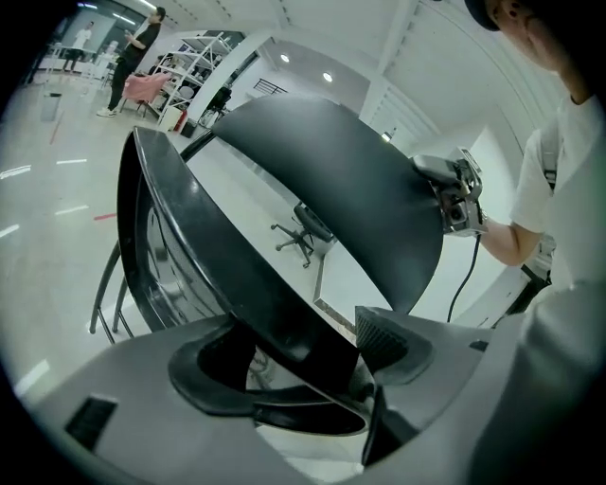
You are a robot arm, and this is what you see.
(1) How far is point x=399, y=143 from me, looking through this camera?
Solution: about 2584 millimeters
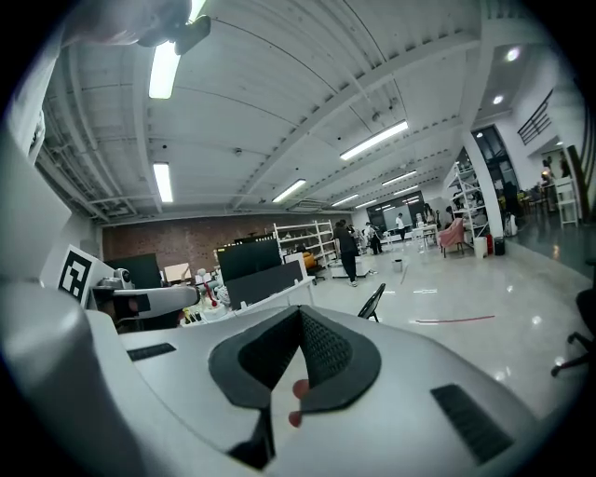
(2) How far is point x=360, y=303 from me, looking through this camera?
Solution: about 2082 millimeters
